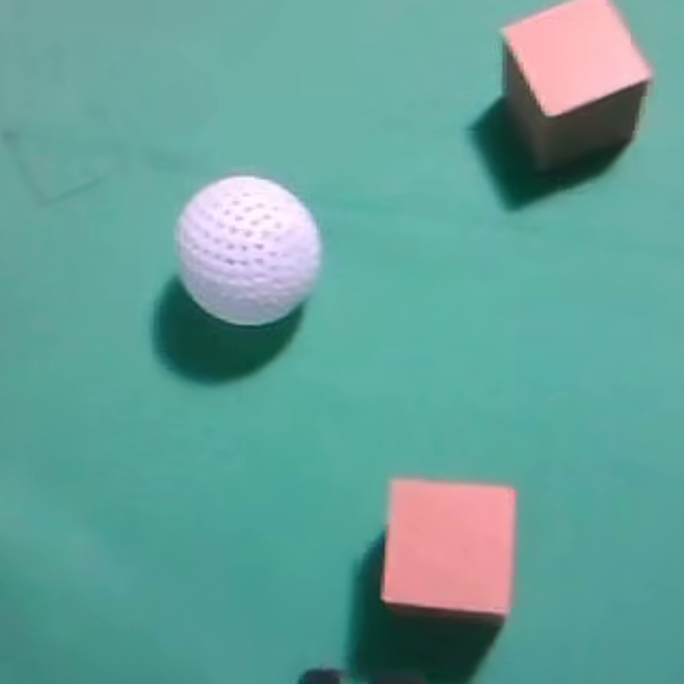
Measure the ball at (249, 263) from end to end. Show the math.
Actual size ≈ 4.2 cm
Edges: (249, 176), (249, 325)
Size in the image = 325 - 176 = 149 px
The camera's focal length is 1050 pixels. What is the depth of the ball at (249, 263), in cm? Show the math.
Depth = focal length · actual size / size in the image = 1050 · 4.2 / 149 = 29.6 cm
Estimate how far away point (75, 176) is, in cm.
33.8
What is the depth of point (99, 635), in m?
0.290
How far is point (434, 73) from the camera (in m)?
0.338
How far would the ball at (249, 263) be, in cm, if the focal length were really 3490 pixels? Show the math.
Depth = focal length · actual size / size in the image = 3490 · 4.2 / 149 = 98.4 cm
